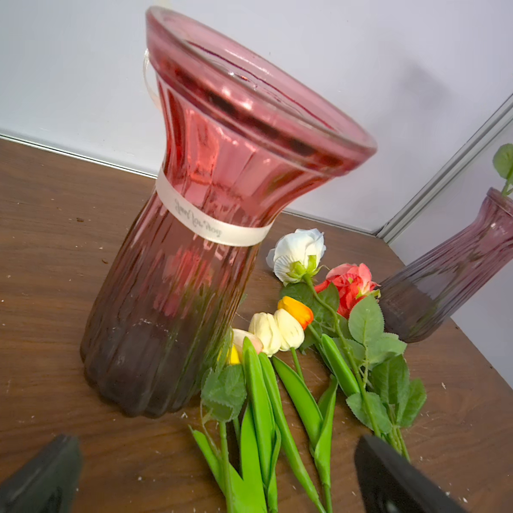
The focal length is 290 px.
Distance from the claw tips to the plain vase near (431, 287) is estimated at 45.0 centimeters.
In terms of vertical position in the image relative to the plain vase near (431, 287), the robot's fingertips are further down.
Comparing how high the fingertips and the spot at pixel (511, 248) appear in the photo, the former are lower.
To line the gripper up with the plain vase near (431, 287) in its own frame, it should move 31.4 centimeters to the right and 11.1 centimeters down.
